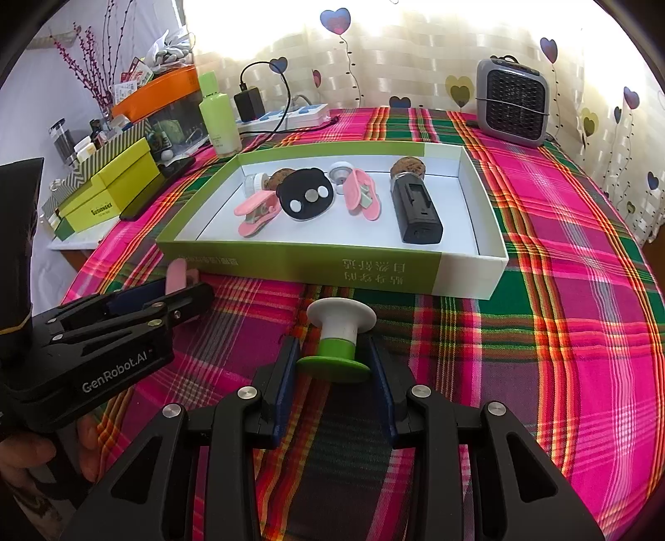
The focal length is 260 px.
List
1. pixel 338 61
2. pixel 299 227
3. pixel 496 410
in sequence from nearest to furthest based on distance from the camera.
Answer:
pixel 496 410 < pixel 299 227 < pixel 338 61

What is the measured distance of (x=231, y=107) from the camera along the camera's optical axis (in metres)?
0.320

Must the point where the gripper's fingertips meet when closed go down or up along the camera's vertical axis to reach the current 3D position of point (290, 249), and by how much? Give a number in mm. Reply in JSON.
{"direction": "up", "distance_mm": 53}

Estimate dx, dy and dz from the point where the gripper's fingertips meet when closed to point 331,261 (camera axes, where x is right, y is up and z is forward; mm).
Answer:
(0, 46, 8)

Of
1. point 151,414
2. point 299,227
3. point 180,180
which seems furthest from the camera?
point 180,180

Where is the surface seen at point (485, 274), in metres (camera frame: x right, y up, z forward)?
(0.081, 0.003, 0.115)

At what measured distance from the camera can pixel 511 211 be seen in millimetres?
175

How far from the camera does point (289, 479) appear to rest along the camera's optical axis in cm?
9.0

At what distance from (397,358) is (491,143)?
343 mm

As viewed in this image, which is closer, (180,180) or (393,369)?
(393,369)

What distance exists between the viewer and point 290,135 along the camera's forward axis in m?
0.368

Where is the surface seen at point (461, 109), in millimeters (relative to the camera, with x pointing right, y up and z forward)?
(276, 357, 397)

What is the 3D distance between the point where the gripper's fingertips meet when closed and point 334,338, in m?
0.021

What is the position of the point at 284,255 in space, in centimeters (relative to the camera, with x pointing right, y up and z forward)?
(-2.6, 1.3, 14.3)

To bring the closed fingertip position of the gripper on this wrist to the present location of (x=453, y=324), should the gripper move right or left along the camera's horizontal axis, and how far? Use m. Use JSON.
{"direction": "right", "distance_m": 0.066}

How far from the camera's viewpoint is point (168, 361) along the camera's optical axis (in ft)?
0.291

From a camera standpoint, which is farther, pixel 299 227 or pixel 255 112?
pixel 255 112

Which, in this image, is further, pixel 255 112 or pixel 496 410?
pixel 255 112

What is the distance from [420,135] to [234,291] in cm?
31.4

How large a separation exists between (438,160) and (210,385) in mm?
255

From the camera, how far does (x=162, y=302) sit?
4.53 inches

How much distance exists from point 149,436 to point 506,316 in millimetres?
172

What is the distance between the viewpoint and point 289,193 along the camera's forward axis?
19.2cm

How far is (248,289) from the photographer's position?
0.168 metres

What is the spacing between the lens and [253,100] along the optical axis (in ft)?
1.279

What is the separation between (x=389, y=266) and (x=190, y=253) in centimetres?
13.8

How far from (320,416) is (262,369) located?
41 mm
